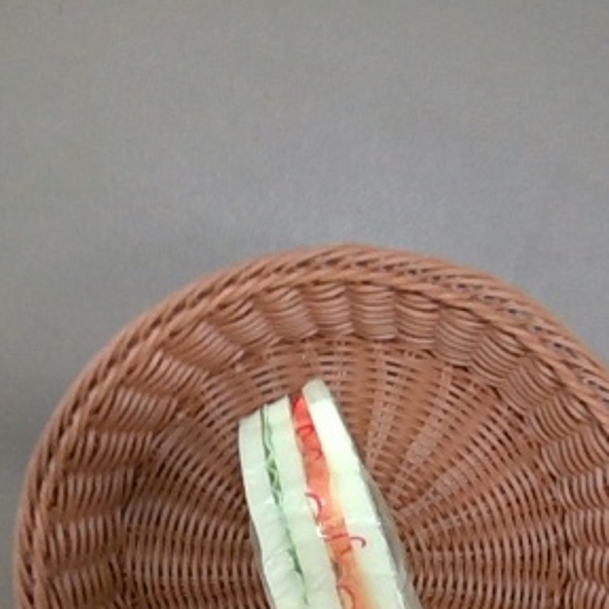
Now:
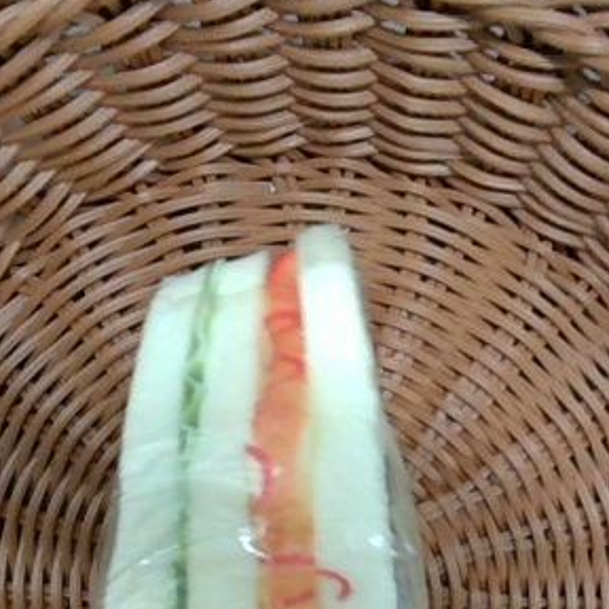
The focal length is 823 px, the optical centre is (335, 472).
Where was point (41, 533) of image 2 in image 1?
[204, 548]
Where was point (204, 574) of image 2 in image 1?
[303, 550]
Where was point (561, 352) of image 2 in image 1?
[464, 421]
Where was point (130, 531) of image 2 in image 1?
[265, 541]
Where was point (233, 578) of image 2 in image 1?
[316, 548]
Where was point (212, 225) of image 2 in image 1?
[275, 379]
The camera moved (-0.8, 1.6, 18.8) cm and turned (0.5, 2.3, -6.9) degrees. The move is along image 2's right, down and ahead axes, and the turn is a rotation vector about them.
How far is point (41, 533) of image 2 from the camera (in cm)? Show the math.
Same point in image 1: (204, 548)
Lens distortion: small
Corrected for the turn = (204, 548) rotated by (-0.5, -2.3, 6.9) degrees = (161, 537)
Disparity in x = 161 - 41 = 120 px
Pixels from centre = 161 - 335 = -174 px
Depth = (focal length * move right - pixels from centre * move ahead) / disparity = (823 * (-0.8) - (-174) * 18.8) / 120 = (-658.4 - (-3271.2)) / 120 = 2612.8 / 120 = 21.8 cm
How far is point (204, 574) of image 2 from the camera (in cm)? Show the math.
Same point in image 1: (303, 550)
Lens distortion: small
Corrected for the turn = (303, 550) rotated by (-0.5, -2.3, 6.9) degrees = (260, 551)
Disparity in x = 260 - 204 = 56 px
Pixels from centre = 260 - 335 = -75 px
Depth = (focal length * move right - pixels from centre * move ahead) / disparity = (823 * (-0.8) - (-75) * 18.8) / 56 = (-658.4 - (-1410)) / 56 = 751.6 / 56 = 13.4 cm
